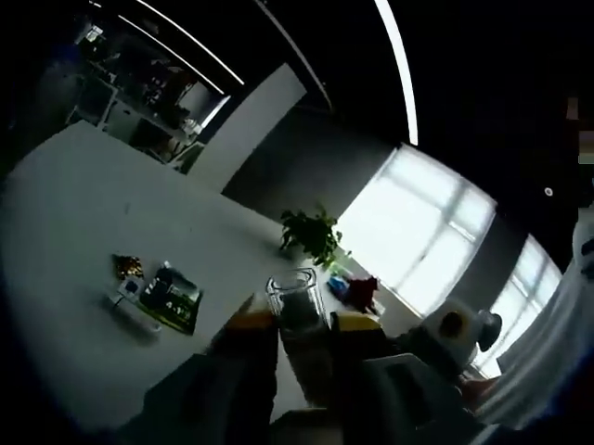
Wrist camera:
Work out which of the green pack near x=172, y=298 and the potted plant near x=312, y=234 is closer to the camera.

The green pack.

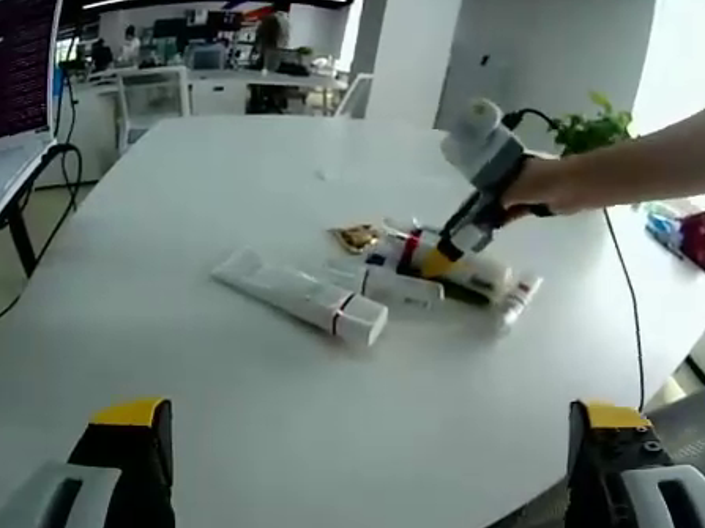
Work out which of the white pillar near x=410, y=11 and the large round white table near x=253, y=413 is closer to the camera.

The large round white table.

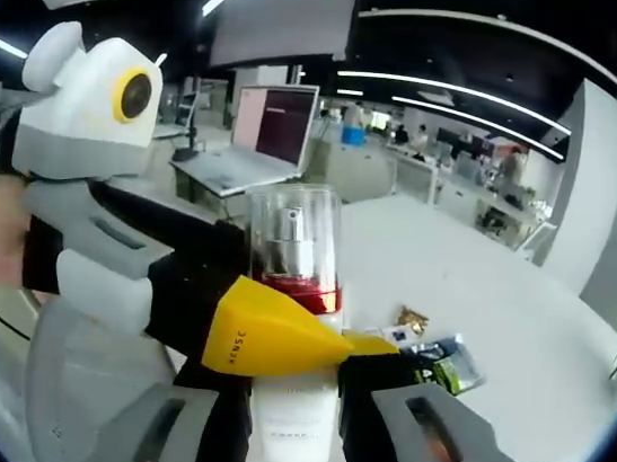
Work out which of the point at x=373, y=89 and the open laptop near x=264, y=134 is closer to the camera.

The open laptop near x=264, y=134.

